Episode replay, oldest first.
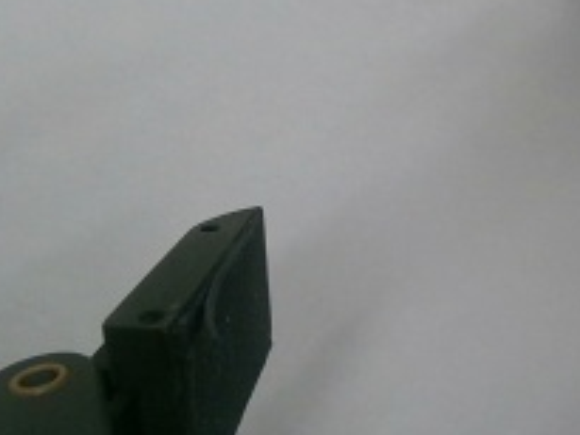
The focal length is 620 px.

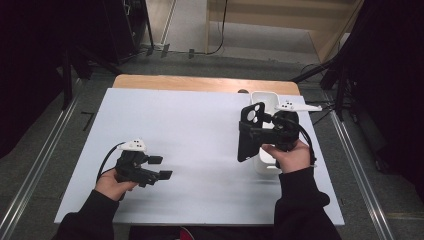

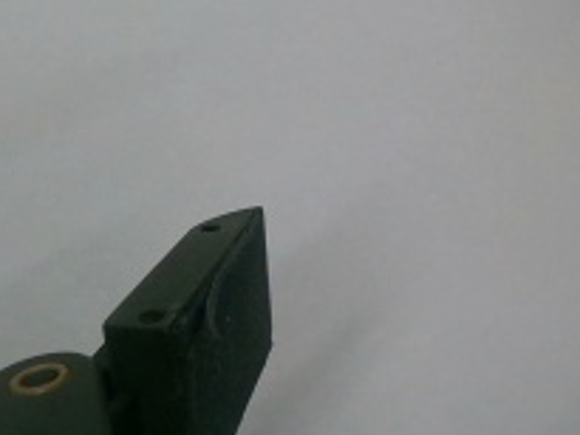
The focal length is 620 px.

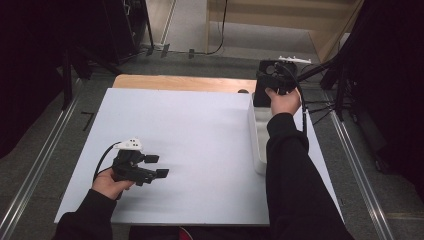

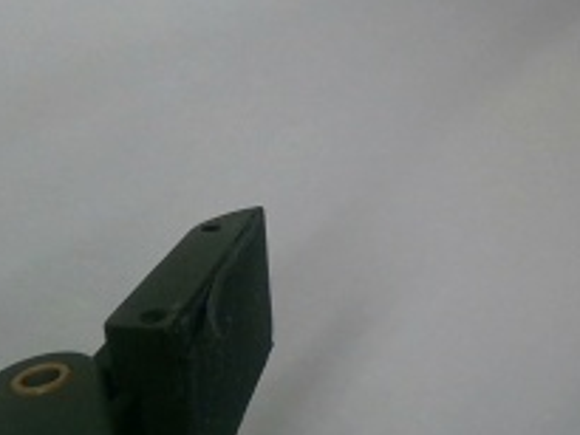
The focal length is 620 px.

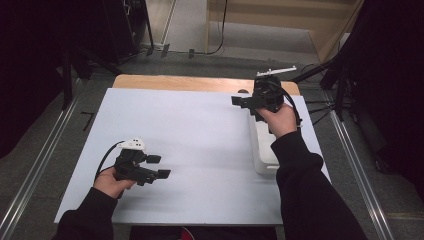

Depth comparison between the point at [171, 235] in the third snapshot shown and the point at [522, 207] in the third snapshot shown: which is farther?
point at [522, 207] in the third snapshot shown

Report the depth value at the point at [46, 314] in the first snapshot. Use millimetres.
156

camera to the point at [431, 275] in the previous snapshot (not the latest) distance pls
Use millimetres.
174

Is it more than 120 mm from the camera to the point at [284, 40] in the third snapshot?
yes

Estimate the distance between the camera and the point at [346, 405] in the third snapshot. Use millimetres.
153

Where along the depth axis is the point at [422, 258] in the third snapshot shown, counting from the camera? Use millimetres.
181

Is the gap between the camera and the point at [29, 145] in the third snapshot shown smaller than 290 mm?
yes

